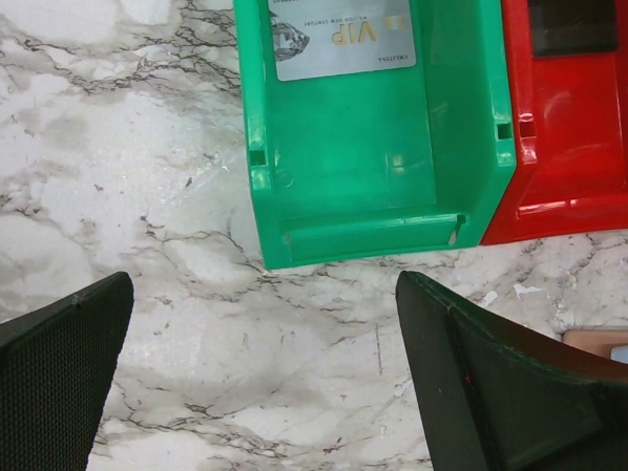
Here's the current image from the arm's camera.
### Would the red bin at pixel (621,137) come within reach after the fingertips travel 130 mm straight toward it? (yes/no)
No.

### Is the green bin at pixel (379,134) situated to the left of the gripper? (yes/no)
No.

